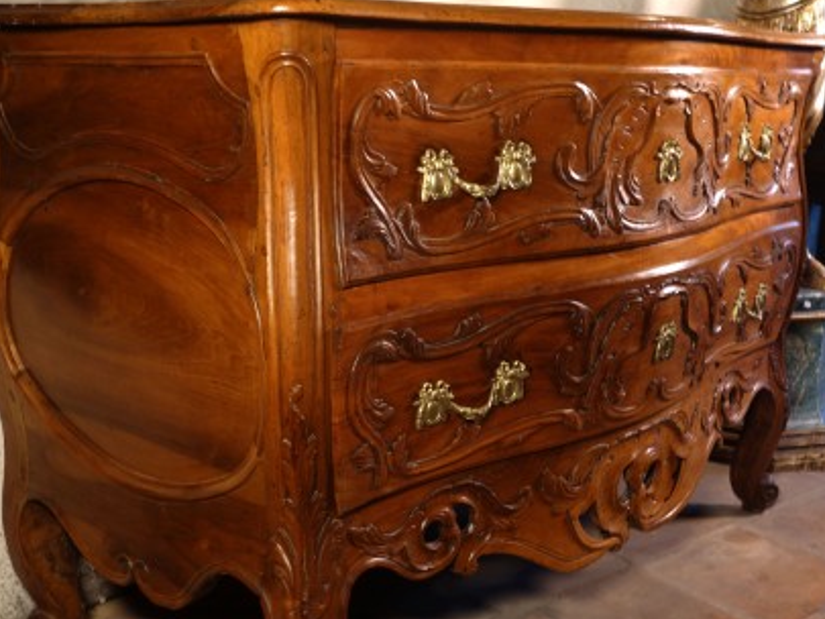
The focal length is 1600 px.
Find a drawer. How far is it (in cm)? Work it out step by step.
Position in the image: (553, 161)
Endpoints: (341, 182), (793, 137)
Size in the image = √((793 − 341)² + (182 − 137)²) = 454 px
True size ≈ 70.3 cm
Depth = focal length × true size / size in the image = 1600 × 70.3 / 454 = 247.8 cm
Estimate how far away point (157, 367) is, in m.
2.45
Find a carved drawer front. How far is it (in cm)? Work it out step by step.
Position in the image: (542, 357)
Endpoints: (335, 426), (791, 275)
Size in the image = √((791 − 335)² + (426 − 275)²) = 480 px
True size ≈ 77.3 cm
Depth = focal length × true size / size in the image = 1600 × 77.3 / 480 = 257.7 cm
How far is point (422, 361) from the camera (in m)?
2.41
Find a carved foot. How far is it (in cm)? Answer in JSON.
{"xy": [49, 583], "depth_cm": 290.1}
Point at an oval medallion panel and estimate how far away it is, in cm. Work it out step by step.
Position in the image: (135, 332)
Endpoints: (62, 186), (221, 491)
Size in the image = √((221 − 62)² + (491 − 186)²) = 344 px
True size ≈ 53.0 cm
Depth = focal length × true size / size in the image = 1600 × 53.0 / 344 = 246.5 cm
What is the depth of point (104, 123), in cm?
241.6
